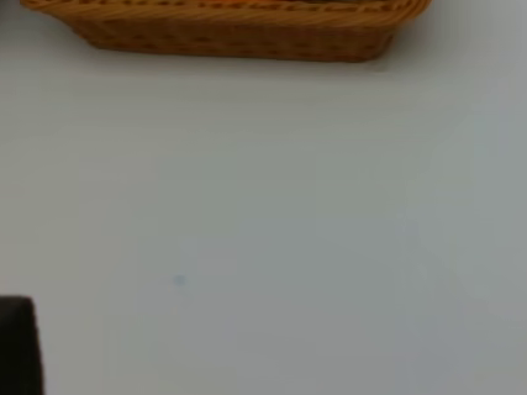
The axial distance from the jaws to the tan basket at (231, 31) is 42.2 centimeters.
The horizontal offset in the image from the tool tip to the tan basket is 6.3 centimeters to the left.
